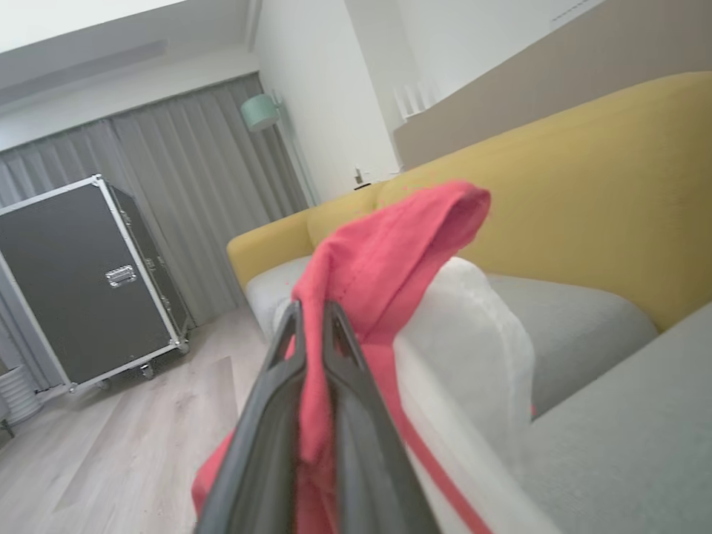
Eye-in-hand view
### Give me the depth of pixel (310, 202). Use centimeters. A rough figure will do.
Maybe 358cm.

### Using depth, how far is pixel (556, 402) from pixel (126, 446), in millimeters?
My estimate is 1637mm.

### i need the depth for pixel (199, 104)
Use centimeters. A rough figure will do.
Its depth is about 325cm.

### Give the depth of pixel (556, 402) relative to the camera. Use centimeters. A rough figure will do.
About 57cm from the camera.

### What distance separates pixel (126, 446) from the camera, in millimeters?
Around 1411mm.

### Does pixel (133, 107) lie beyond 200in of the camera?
No.

